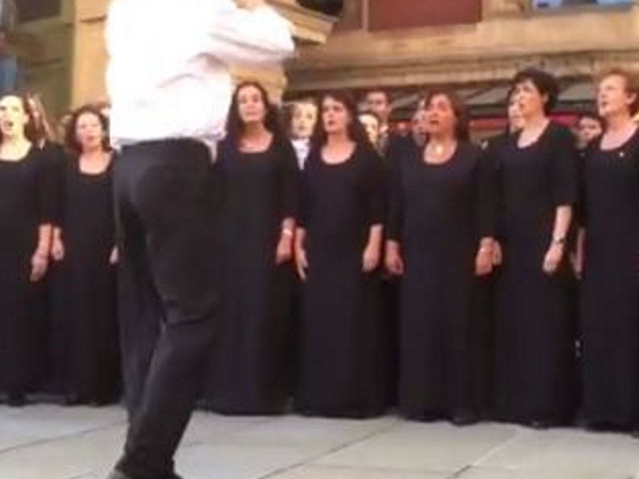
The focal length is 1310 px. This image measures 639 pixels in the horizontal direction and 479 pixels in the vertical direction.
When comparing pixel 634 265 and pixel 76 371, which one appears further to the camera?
pixel 76 371

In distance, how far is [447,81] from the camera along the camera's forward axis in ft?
59.0

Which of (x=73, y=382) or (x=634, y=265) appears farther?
(x=73, y=382)

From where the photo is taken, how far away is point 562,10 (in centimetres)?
1784

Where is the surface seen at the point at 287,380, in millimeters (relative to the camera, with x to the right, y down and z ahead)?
(-163, 735, 6880)

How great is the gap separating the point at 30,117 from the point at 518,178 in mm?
2749

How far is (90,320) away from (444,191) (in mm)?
2094

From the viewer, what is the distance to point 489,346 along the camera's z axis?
6.49 metres

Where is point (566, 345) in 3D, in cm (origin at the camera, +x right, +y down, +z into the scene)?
(119, 51, 630)

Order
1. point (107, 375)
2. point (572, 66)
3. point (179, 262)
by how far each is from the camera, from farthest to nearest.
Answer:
point (572, 66) → point (107, 375) → point (179, 262)

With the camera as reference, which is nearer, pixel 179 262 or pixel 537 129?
pixel 179 262

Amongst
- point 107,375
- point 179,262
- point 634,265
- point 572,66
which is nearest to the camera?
point 179,262

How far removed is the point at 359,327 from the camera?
6.69 meters

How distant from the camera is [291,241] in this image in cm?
676

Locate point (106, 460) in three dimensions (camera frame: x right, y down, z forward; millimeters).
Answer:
(-839, 872, 5242)

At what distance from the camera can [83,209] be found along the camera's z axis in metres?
7.16

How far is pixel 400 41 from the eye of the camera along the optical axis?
732 inches

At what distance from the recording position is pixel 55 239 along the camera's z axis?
7.19 metres

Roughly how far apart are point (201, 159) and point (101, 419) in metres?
2.79

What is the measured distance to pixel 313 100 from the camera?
750 centimetres

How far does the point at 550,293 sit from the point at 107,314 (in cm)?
242

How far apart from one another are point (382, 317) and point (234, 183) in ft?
3.37

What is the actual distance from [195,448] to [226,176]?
1.67m
